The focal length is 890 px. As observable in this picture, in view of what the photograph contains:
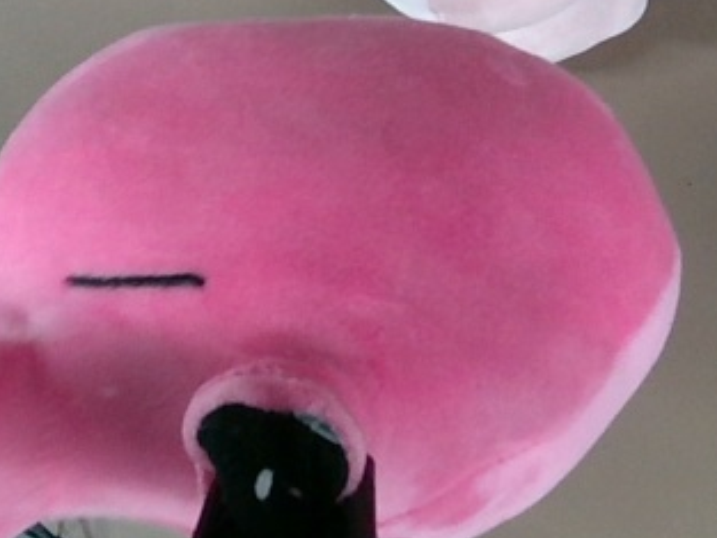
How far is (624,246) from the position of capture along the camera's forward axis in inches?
6.90

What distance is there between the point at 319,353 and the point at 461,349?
1.01 inches

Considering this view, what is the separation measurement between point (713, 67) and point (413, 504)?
0.357 meters

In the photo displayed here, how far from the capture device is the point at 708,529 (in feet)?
1.859

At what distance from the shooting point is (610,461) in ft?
1.911

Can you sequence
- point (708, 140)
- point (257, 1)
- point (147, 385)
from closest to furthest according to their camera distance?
point (147, 385) < point (708, 140) < point (257, 1)

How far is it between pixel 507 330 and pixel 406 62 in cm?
5.7

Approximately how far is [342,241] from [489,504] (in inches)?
2.27

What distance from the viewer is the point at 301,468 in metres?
0.137

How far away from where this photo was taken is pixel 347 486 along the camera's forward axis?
0.140 m

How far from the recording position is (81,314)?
16.4 centimetres

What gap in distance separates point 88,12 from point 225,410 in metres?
0.578

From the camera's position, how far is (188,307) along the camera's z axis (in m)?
0.159

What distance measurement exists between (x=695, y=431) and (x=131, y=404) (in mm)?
458

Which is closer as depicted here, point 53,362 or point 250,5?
point 53,362

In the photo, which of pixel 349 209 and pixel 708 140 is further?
pixel 708 140

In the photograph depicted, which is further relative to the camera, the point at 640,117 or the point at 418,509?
the point at 640,117

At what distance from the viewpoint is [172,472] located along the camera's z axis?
155 millimetres

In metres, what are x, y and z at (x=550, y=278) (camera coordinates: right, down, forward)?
(0.036, 0.001, 0.168)

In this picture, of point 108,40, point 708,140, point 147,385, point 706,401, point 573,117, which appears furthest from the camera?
point 108,40

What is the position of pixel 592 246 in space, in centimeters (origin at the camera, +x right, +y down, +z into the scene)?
(4.5, -0.5, 17.2)

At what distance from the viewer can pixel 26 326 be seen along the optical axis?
16.8cm

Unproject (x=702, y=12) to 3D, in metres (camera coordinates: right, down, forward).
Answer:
(0.172, -0.128, 0.433)
